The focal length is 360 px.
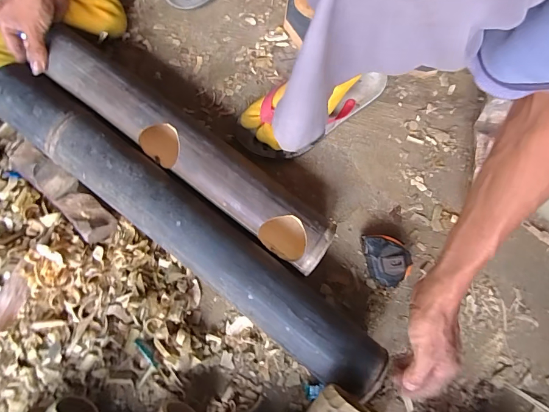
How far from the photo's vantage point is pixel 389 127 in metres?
0.555

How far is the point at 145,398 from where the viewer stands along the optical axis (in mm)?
478

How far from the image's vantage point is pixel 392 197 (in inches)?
21.35

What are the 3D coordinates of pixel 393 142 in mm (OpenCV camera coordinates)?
(183, -99, 553)

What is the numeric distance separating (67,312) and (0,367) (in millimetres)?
102

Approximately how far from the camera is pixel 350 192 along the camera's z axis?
0.540 meters

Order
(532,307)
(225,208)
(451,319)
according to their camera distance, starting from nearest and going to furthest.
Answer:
(451,319) < (225,208) < (532,307)

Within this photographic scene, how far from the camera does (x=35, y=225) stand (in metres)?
0.476

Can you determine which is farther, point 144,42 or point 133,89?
point 144,42

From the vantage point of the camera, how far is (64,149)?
1.436 feet

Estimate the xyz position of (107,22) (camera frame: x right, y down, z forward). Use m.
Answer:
(-0.242, -0.266, 0.501)

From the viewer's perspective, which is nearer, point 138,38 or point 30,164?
point 30,164

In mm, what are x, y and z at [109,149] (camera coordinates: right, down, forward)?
(-206, -72, 442)

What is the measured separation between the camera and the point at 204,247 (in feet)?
1.439

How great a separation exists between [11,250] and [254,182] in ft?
1.052

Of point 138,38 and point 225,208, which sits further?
point 138,38

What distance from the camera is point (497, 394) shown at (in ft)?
1.636

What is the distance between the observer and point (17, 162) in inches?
18.70

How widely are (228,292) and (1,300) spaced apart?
0.292 m

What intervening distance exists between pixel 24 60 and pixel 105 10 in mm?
130

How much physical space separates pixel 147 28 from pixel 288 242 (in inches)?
15.75

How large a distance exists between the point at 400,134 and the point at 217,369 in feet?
1.397

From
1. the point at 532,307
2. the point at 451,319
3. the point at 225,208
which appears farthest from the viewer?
the point at 532,307
